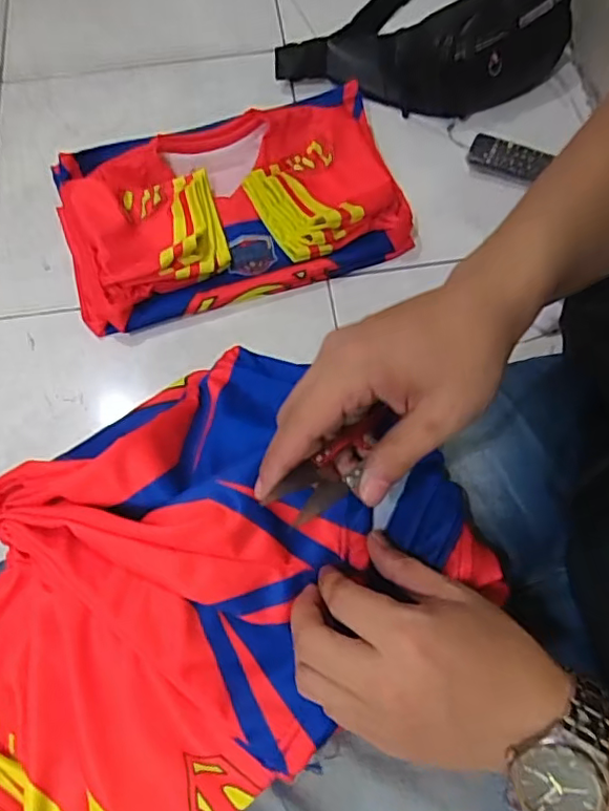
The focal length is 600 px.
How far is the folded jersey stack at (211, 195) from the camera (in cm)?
71.9
